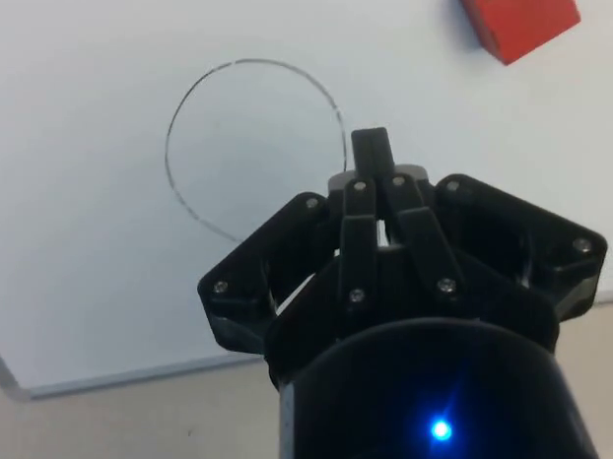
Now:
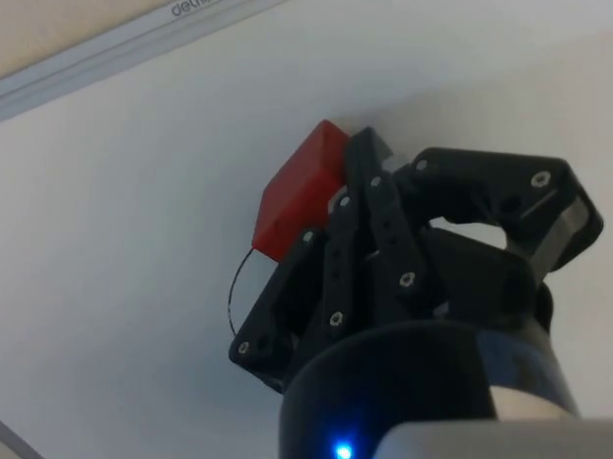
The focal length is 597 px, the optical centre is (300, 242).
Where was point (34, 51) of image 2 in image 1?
out of view
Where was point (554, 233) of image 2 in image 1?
moved
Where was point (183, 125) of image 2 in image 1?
out of view
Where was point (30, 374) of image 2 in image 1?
out of view
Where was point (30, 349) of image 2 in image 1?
out of view
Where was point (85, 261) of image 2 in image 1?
[55, 76]
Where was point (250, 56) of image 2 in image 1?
out of view
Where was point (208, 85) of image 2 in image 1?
out of view
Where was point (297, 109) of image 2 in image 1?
out of view
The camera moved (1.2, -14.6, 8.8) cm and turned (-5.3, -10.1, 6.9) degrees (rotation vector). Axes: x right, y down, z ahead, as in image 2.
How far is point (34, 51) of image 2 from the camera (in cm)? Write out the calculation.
Match in image 1: out of view, so can't triangulate
Estimated depth ~ 26.4 cm
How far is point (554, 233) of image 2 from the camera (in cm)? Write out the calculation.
Match in image 1: it moved, so can't triangulate
Estimated depth ~ 15.2 cm
